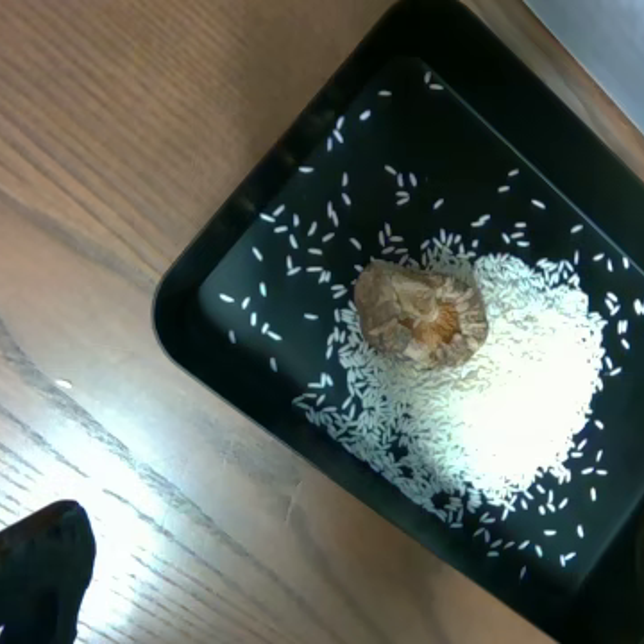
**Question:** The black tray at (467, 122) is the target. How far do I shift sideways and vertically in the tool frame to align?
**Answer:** 49 millimetres to the right, 35 millimetres up

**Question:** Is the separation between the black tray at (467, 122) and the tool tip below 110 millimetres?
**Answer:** no

